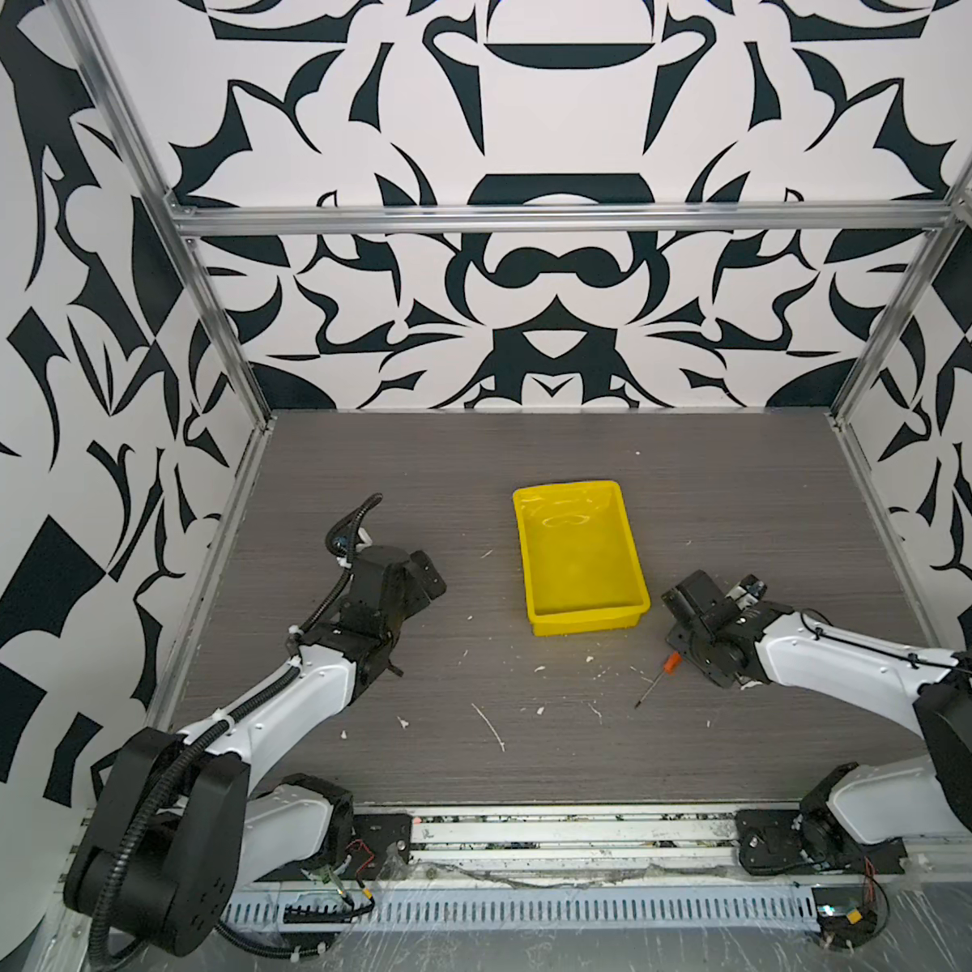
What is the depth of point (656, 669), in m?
0.897
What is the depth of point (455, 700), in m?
0.876
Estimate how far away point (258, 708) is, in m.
0.507
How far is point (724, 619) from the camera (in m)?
0.716
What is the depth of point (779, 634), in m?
0.616
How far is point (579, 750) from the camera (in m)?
0.830
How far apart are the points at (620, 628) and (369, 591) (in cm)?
41.5
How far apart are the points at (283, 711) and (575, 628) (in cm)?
49.1
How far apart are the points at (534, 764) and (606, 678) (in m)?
0.158
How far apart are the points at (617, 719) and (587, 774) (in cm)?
8.5
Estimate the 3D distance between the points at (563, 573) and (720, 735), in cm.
34.0
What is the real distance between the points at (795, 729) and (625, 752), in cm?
24.1
